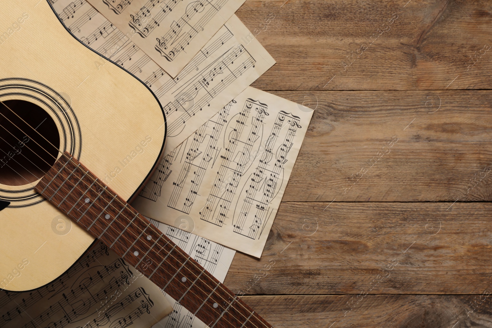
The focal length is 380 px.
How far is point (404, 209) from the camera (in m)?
0.550
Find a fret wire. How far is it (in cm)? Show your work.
Location: (81, 197)
Edges: (69, 214), (96, 179)
Span in the image = sqrt((96 - 69)^2 + (214 - 179)^2) = 44 px
Real span ≈ 5.1 cm
Distance = focal length * real span / span in the image = 380 * 5.1 / 44 = 44.0 cm
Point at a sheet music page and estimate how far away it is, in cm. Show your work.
Location: (231, 172)
Edges: (173, 225), (297, 104)
Span in the image = sqrt((297 - 173)^2 + (225 - 104)^2) = 173 px
Real span ≈ 24.9 cm
Distance = focal length * real span / span in the image = 380 * 24.9 / 173 = 54.7 cm
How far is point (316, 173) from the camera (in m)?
0.547
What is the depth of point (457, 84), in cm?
55.5
